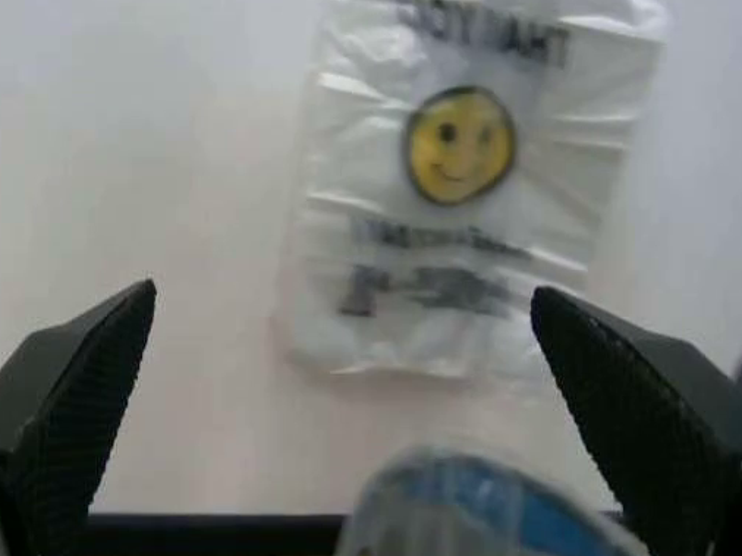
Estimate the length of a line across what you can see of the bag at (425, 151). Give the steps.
True size ≈ 28.7 cm
Opposite edges: (303, 134), (616, 179)
Apparent size = √((616 - 303)² + (179 - 134)²) = 316 px
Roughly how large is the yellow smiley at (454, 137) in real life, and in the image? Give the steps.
True size ≈ 9.9 cm
Opposite edges: (433, 96), (482, 190)
Apparent size = √((482 - 433)² + (190 - 96)²) = 106 px
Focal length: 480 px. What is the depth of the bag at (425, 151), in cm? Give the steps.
Depth = focal length × true size / apparent size = 480 × 28.7 / 316 = 43.6 cm
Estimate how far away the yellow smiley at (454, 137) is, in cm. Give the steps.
Depth = focal length × true size / apparent size = 480 × 9.9 / 106 = 44.8 cm
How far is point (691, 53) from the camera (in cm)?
48.3
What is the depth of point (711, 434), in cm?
7.3
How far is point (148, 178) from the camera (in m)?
0.426
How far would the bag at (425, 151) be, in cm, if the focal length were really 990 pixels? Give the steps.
Depth = focal length × true size / apparent size = 990 × 28.7 / 316 = 89.9 cm
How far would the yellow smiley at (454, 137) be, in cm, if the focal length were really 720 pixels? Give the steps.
Depth = focal length × true size / apparent size = 720 × 9.9 / 106 = 67.2 cm
